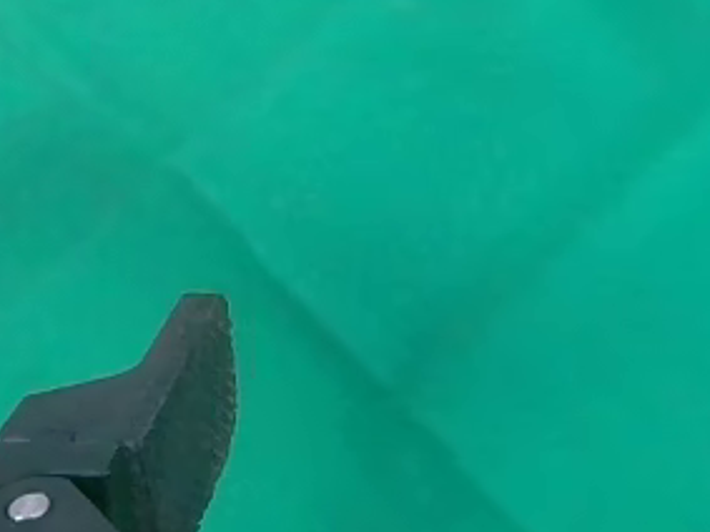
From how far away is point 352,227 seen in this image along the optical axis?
673 mm

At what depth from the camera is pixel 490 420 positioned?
0.573 meters

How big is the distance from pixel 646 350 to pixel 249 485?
0.764 feet

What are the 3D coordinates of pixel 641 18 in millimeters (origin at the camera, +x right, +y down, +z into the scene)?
(171, -147, 636)

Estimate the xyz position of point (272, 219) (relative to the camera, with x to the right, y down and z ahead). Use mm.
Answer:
(-49, -29, 700)

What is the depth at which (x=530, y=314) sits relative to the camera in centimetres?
58.8

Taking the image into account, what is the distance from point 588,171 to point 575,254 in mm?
52

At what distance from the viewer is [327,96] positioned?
28.37 inches

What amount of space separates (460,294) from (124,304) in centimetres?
22.8

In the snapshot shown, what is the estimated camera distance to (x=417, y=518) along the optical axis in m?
0.568

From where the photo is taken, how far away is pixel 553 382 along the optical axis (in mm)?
564

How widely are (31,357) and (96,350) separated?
1.93 inches

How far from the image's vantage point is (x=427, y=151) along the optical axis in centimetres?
66.8

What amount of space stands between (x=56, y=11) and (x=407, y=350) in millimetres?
439

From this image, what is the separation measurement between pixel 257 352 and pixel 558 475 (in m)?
0.203

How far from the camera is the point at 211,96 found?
2.509 ft

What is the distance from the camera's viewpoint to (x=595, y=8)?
654 millimetres

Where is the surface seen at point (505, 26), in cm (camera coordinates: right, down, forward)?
(9.5, -15.0, 67.9)
